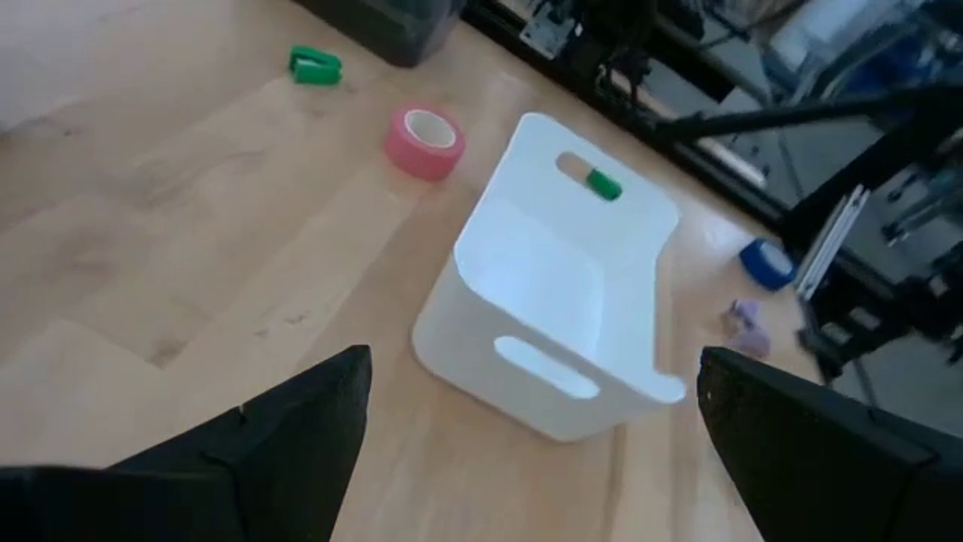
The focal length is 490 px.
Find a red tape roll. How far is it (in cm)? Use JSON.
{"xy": [426, 140], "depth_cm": 38.9}
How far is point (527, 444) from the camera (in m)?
0.278
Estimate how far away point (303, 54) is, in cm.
37.3
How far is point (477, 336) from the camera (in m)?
0.237
